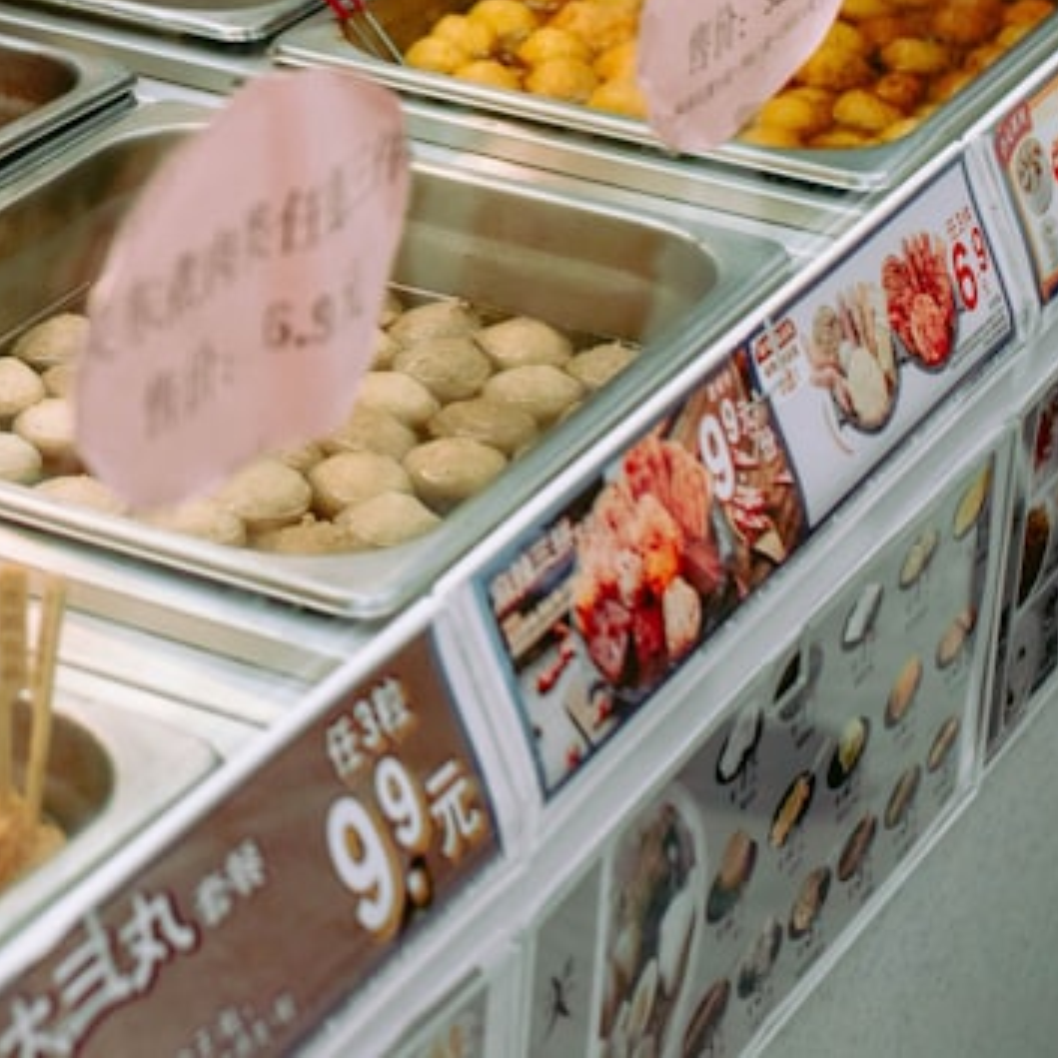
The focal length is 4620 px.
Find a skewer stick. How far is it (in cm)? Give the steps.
Location: (40, 720)
Edge pixels: (25, 870), (55, 579)
Span in pixels = √((55 − 25)² + (870 − 579)²) = 293 px
True span ≈ 7.8 cm
Distance from the camera = focal length × true span / span in pixels = 4620 × 7.8 / 293 = 123.0 cm
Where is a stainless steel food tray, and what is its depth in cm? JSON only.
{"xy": [55, 259], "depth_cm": 168.8}
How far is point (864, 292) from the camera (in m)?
1.559
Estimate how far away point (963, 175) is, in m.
1.634
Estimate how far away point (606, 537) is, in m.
1.392
